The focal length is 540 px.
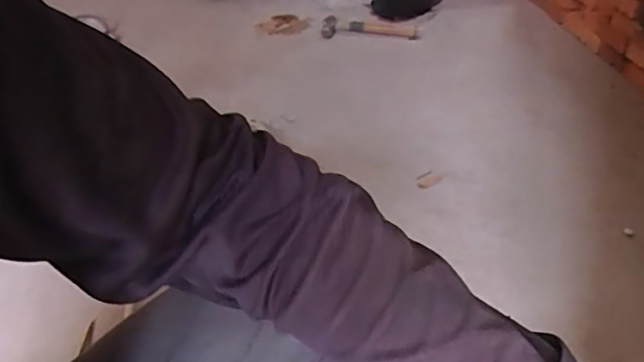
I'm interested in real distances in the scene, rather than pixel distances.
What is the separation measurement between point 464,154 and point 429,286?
868mm

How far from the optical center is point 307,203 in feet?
0.954

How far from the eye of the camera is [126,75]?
0.256m

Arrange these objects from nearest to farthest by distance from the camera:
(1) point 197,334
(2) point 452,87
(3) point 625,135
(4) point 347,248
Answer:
(4) point 347,248 < (1) point 197,334 < (3) point 625,135 < (2) point 452,87

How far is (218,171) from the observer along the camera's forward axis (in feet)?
0.950

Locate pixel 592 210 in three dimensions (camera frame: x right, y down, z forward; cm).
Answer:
(50.9, 5.6, 97.6)

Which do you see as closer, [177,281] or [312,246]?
[312,246]

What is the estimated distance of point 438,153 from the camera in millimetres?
1108

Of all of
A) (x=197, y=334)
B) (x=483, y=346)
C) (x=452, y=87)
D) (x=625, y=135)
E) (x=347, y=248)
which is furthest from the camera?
(x=452, y=87)

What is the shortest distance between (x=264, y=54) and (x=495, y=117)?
70.0 centimetres

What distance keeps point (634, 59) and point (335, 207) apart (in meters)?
1.298

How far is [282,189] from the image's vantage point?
0.958ft

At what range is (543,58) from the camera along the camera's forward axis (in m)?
1.410

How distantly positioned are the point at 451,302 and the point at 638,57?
128.3cm

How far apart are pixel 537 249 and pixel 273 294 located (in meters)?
0.779

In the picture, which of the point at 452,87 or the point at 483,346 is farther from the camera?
the point at 452,87

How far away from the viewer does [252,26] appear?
164.0cm

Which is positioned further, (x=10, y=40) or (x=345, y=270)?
(x=345, y=270)

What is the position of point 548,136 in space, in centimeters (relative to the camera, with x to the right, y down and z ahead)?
(51.5, -10.1, 118.7)

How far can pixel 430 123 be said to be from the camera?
3.899ft

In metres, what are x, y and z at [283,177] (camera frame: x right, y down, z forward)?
(-0.020, -0.002, 0.295)

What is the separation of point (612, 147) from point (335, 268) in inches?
42.07

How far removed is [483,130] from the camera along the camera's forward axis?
1.177 m
